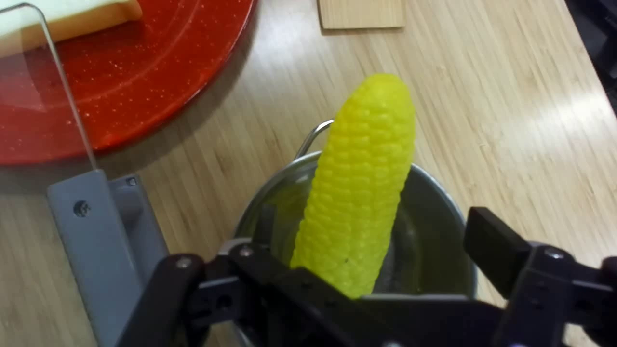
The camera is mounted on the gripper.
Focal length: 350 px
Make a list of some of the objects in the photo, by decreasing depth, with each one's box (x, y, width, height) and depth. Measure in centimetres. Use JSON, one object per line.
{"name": "metal pot", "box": [236, 120, 240, 177], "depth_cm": 20.3}
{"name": "red plate", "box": [0, 0, 256, 164], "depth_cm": 20.1}
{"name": "yellow corn cob", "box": [291, 74, 124, 224], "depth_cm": 14.0}

